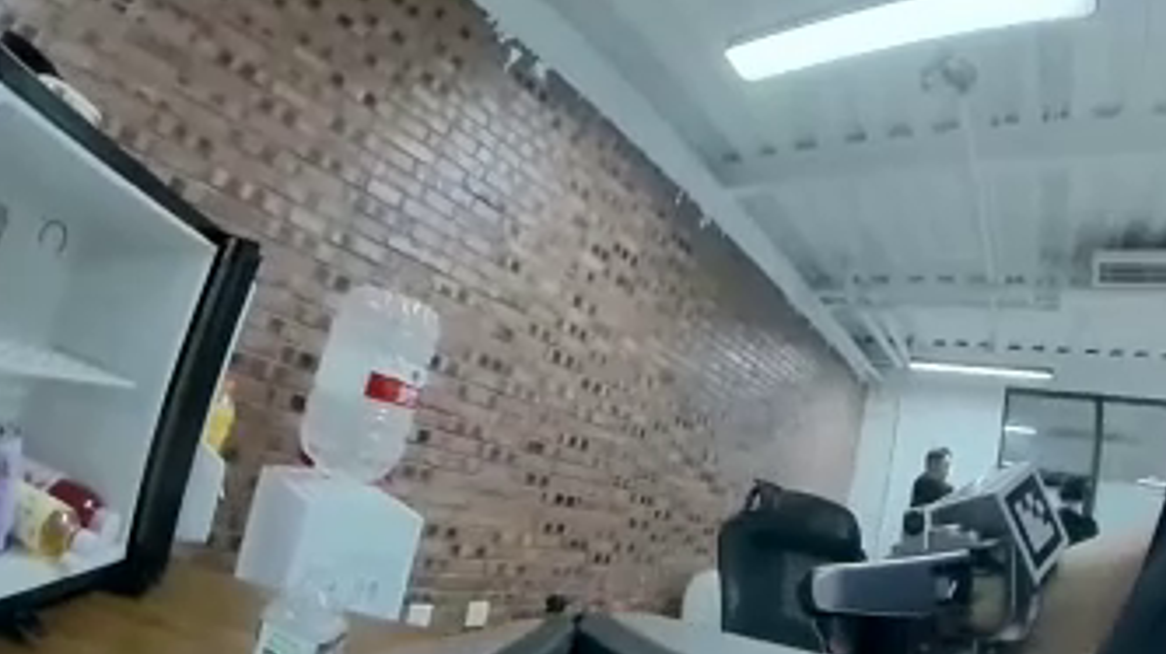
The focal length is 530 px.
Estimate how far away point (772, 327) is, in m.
3.43
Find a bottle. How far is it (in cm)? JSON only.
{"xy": [379, 354], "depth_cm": 115.3}
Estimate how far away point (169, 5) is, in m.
1.05
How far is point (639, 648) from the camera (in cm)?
9.1
